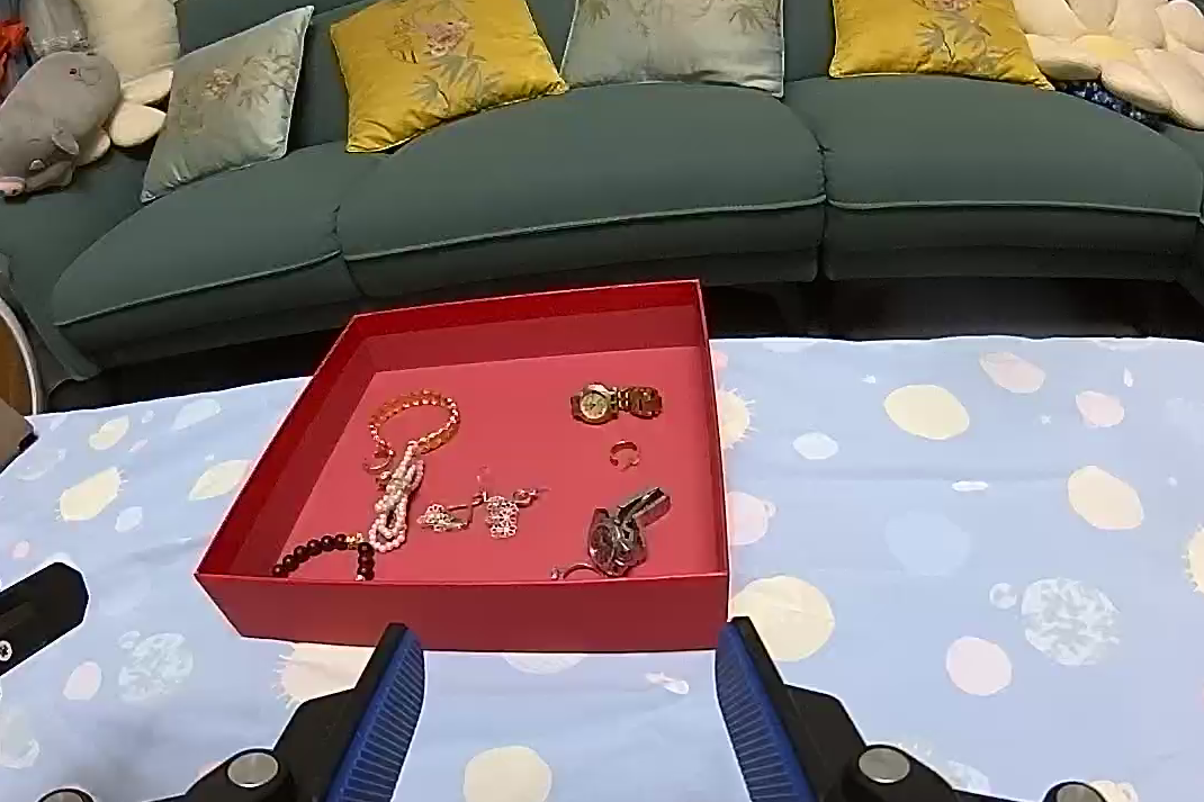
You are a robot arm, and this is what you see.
Find the distance between the pale blue spotted cloth and the camera. [millimetres] Return JSON.
Answer: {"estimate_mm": 254}
How wide is the red tray, so I know how far to open the claw? [millimetres] Return JSON.
Answer: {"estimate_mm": 253}
Find the real distance, not the image one, between the red tray seen at (511, 359) and the pale blue spotted cloth seen at (1112, 562). [millimetres] Return JSON.
Answer: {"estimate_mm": 388}
